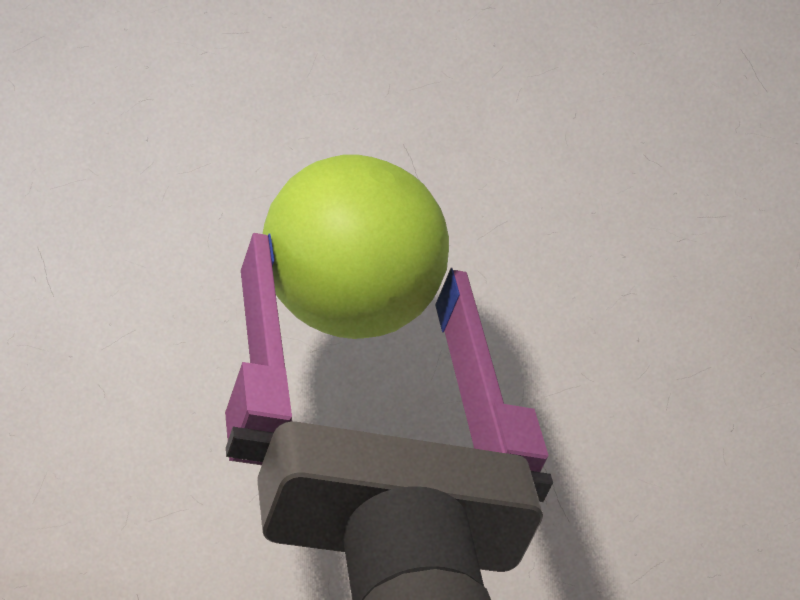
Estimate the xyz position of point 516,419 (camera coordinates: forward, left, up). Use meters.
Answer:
(0.641, -0.045, -0.046)

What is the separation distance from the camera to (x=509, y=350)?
0.82 metres

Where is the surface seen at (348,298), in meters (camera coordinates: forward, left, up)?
(0.683, 0.021, 0.001)

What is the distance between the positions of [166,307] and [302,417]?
0.306ft

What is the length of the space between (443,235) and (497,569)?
0.16 m

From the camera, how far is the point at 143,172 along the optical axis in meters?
0.88

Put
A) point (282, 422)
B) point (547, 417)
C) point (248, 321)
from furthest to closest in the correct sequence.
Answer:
point (547, 417)
point (248, 321)
point (282, 422)

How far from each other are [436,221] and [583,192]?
0.19m

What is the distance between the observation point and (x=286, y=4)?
0.94 meters

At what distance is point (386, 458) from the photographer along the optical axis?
0.59m

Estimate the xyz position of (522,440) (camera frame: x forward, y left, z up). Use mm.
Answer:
(631, -47, -53)

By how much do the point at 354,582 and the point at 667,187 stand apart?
0.38 metres

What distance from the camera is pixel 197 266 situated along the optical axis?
33.38 inches

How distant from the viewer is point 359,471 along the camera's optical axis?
0.58 metres

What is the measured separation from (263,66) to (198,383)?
0.20m

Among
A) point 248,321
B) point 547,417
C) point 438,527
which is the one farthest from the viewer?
point 547,417

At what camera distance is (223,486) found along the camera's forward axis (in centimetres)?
78.5

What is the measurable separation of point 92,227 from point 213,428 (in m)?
0.13

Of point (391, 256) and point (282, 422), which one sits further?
point (391, 256)

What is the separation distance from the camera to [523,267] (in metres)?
0.85

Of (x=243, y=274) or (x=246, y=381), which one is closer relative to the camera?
(x=246, y=381)

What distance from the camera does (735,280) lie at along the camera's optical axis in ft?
2.78
